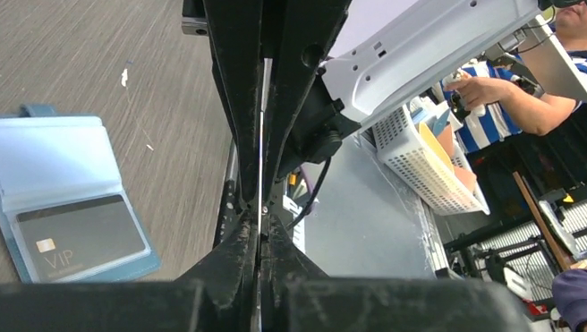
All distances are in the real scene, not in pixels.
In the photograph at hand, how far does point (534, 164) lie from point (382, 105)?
370.1cm

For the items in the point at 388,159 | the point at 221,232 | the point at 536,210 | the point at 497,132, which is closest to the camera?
the point at 221,232

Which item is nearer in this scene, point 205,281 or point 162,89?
point 205,281

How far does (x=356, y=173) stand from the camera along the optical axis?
0.750 m

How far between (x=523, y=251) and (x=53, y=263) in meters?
3.118

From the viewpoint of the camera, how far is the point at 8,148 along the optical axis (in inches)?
10.33

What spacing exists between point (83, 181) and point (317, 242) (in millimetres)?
327

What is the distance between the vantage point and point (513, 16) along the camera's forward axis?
0.355 metres

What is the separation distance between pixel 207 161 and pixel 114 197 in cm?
14.3

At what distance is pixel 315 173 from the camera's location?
24.68 inches

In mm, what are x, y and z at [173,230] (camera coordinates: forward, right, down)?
(359, -115, 61)

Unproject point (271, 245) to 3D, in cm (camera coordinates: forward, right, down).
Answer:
(10.3, -0.6, 2.1)

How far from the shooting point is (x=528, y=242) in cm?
276.2

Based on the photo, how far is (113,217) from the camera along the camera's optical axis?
1.004 feet

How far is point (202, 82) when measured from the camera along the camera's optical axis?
523mm

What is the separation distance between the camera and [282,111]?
0.163 meters

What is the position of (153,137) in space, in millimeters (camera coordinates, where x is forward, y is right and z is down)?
(401, -149, -30)

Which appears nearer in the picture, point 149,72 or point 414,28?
point 414,28

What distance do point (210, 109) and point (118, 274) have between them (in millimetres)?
270

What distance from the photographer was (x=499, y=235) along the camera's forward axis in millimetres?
2924

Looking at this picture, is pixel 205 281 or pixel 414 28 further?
pixel 414 28

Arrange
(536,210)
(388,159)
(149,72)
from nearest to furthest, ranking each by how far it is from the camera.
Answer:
(149,72) < (388,159) < (536,210)

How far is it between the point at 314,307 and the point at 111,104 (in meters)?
0.403
